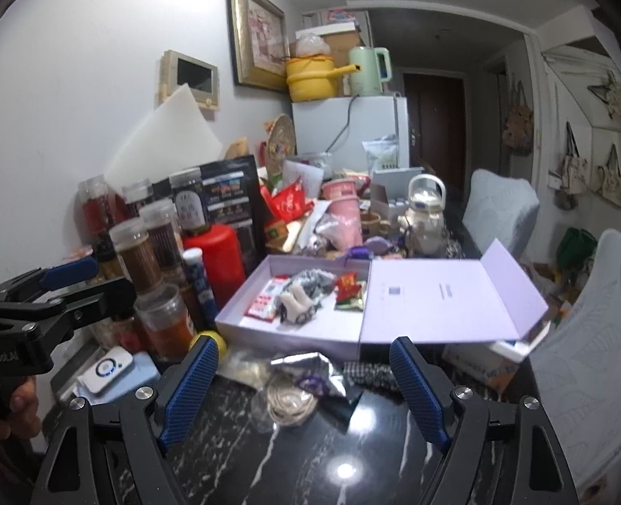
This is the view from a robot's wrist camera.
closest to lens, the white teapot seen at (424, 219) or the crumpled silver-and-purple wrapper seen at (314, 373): The crumpled silver-and-purple wrapper
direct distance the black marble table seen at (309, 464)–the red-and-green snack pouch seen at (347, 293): 29.5 centimetres
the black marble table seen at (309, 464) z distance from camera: 21.7 centimetres
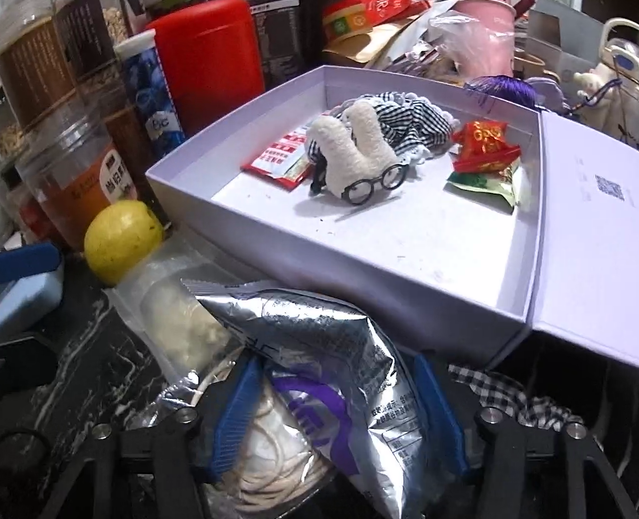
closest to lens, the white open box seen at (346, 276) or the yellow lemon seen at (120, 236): The white open box
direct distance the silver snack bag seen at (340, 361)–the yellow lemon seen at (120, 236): 14.6 centimetres
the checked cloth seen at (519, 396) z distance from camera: 9.5 centimetres
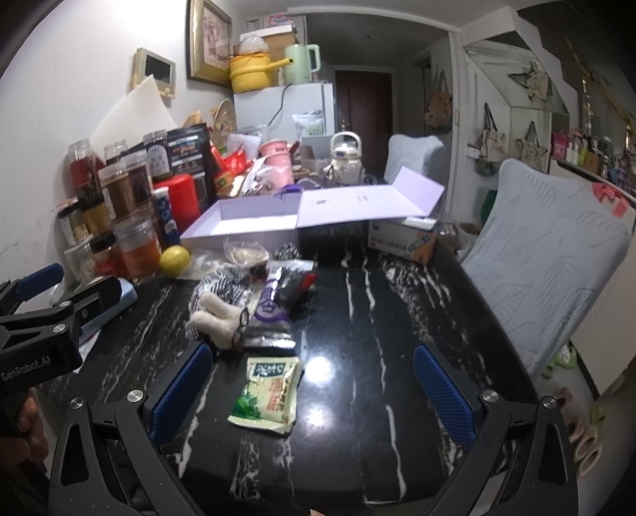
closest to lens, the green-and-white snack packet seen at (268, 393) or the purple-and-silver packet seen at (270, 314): The green-and-white snack packet
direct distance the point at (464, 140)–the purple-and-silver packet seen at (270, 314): 215.9 centimetres
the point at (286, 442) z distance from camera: 17.1 centimetres
